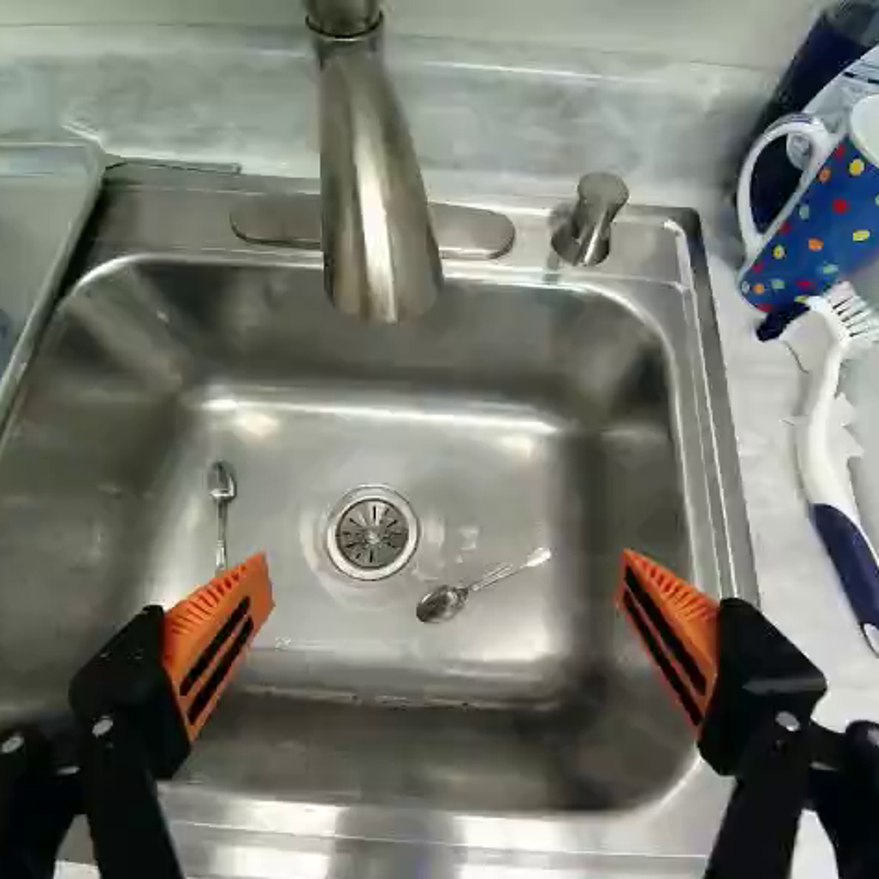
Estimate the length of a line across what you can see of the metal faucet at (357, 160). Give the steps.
True size ≈ 3.8 cm
Edges: (321, 163), (415, 156)
Size in pixels = √((415 - 321)² + (163 - 156)²) = 94 px
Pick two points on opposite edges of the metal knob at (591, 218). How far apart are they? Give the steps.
True size ≈ 3.8 cm
Edges: (572, 209), (612, 228)
Size in pixels = √((612 - 572)² + (228 - 209)²) = 44 px
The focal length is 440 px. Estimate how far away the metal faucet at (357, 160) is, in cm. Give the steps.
Depth = focal length · true size / size in pixels = 440 · 3.8 / 94 = 17.8 cm
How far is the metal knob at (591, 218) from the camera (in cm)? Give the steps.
Depth = focal length · true size / size in pixels = 440 · 3.8 / 44 = 38.0 cm
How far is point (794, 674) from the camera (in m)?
0.11
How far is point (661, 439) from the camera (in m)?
0.38
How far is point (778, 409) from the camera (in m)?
0.37
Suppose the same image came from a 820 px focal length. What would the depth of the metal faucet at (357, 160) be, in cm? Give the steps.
Depth = focal length · true size / size in pixels = 820 · 3.8 / 94 = 33.1 cm
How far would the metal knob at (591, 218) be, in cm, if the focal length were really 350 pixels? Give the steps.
Depth = focal length · true size / size in pixels = 350 · 3.8 / 44 = 30.2 cm
